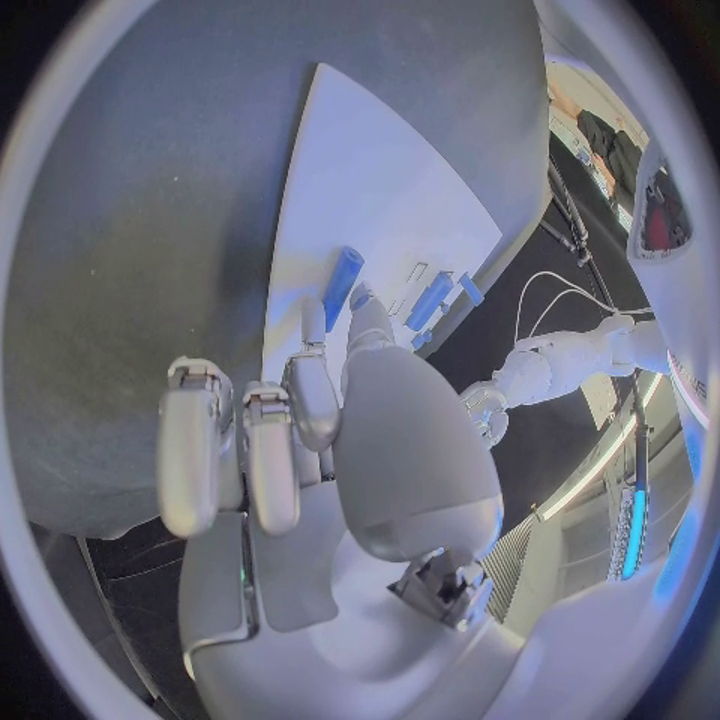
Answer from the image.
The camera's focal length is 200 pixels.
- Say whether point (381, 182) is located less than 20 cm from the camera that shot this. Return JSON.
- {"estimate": true}
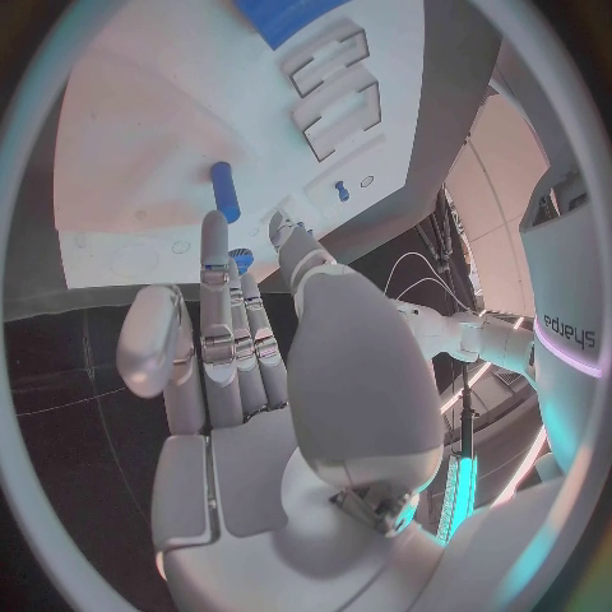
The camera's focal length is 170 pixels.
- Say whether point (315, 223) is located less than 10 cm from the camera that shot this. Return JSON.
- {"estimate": false}
